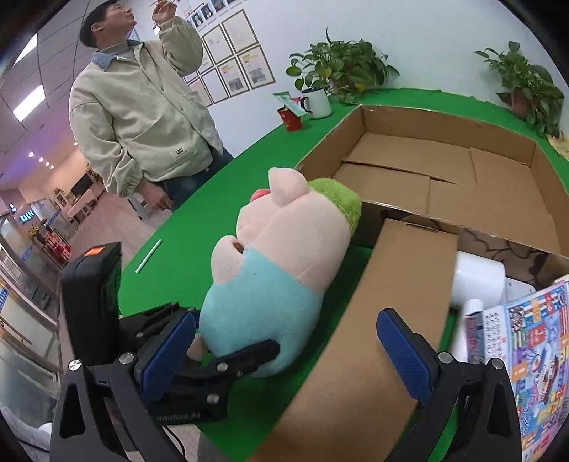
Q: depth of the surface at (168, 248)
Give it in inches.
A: 17.6
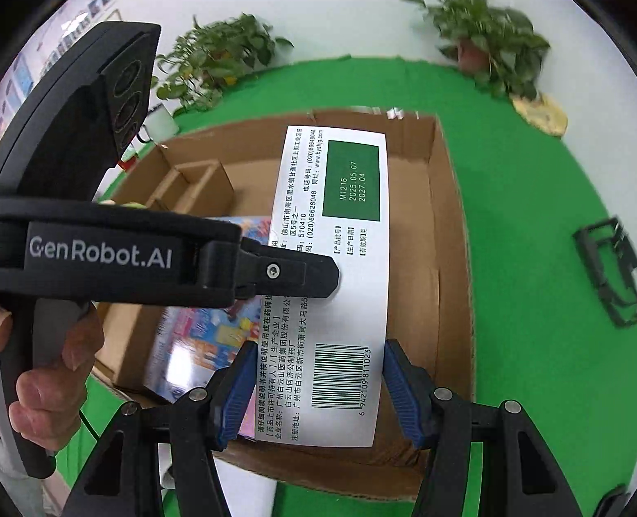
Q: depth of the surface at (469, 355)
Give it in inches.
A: 5.4
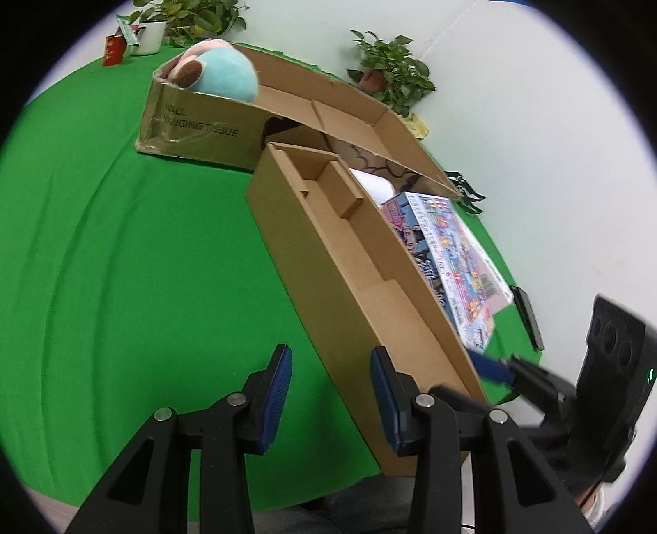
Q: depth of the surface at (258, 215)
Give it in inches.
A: 8.7
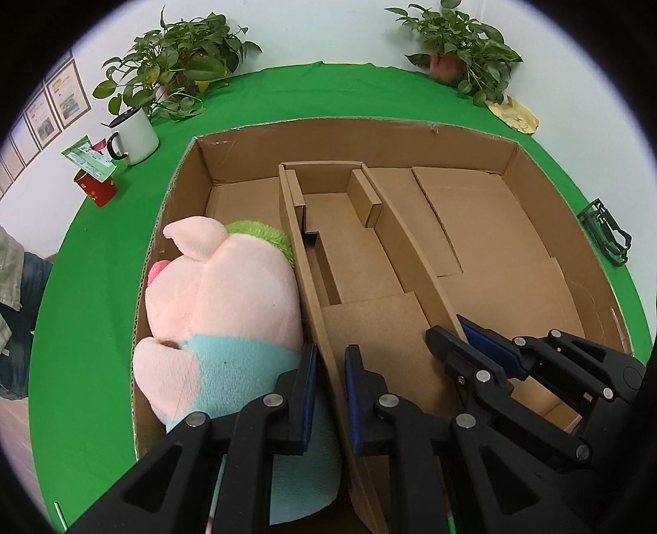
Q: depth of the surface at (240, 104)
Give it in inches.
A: 20.1
